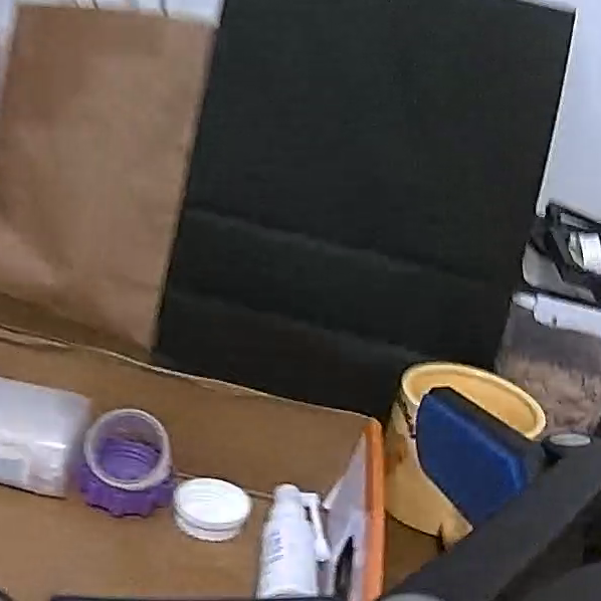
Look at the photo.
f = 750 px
Q1. Would pulling the purple-cored tape roll to the right bring it closer to the centre of the photo?
A1. yes

Q2. In a mirror-image copy of this photo, is the purple-cored tape roll to the right or left of the small spray bottle located at (286, 540)?
A2. right

